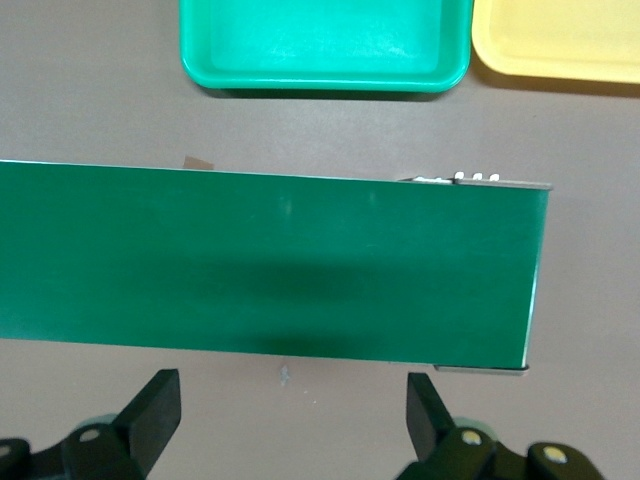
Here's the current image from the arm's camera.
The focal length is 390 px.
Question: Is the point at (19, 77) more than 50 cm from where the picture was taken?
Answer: No.

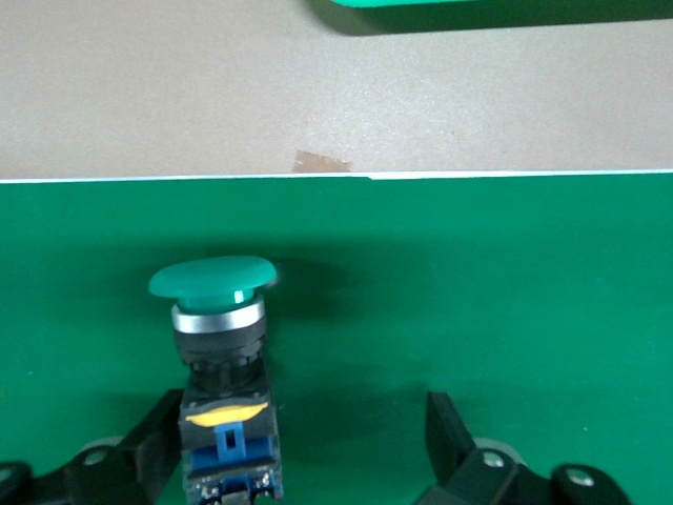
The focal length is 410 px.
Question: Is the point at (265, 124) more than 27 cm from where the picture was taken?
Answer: No.

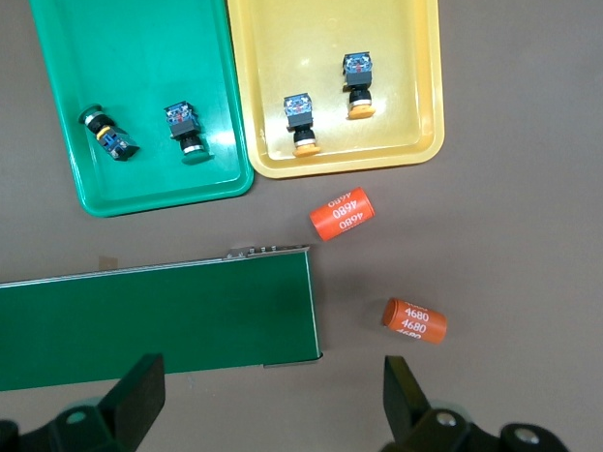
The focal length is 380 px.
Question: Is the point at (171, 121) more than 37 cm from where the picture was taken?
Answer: Yes.

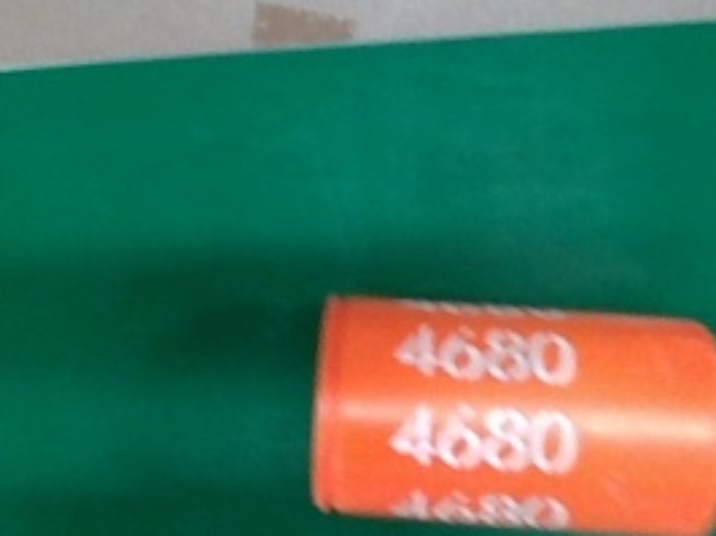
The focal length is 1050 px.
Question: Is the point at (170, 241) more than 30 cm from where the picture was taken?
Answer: No.

